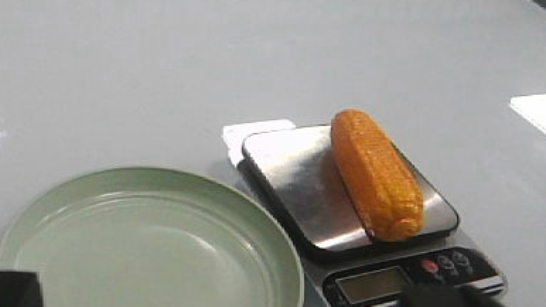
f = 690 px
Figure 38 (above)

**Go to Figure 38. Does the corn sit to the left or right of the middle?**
right

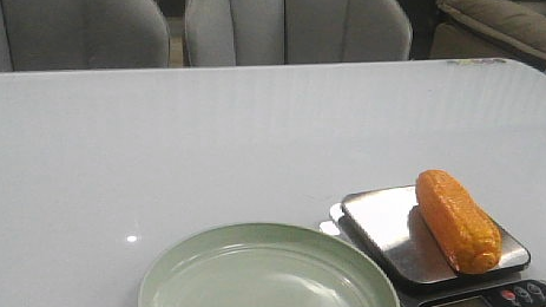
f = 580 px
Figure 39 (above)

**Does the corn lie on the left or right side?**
right

